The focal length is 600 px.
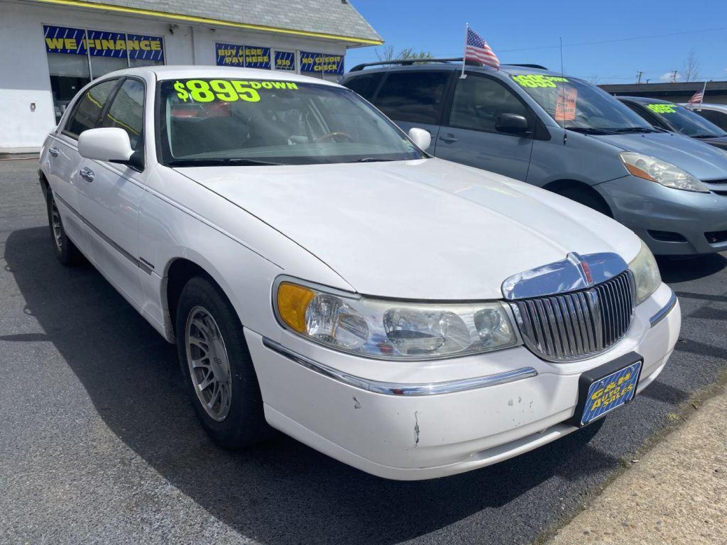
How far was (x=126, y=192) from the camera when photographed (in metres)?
3.13

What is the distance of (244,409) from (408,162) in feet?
6.07

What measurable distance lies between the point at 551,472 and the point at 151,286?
203 centimetres

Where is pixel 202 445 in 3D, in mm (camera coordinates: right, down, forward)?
(-722, 774, 2678)

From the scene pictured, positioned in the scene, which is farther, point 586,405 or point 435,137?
point 435,137

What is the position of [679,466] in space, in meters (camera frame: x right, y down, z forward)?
(1.37, 0.84, 2.60)

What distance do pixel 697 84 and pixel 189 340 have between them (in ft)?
125

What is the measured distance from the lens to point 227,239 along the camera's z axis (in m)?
2.33

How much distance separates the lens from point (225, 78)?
3619 mm

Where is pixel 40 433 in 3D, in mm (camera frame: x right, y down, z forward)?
(-1474, 733, 2727)

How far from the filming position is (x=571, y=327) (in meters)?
2.14

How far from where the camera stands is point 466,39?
602 centimetres

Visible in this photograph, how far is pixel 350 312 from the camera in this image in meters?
1.96

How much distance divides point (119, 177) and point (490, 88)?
3.89 metres

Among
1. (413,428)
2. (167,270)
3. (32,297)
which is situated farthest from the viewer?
(32,297)

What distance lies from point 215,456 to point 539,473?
139cm

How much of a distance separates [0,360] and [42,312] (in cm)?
81

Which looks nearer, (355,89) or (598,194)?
(598,194)

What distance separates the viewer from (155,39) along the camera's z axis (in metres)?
15.7

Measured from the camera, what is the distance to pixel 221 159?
3066mm

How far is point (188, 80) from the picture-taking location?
348 cm

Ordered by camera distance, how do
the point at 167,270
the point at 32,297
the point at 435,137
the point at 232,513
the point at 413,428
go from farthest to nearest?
the point at 435,137
the point at 32,297
the point at 167,270
the point at 232,513
the point at 413,428

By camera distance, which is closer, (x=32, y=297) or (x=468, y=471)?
(x=468, y=471)
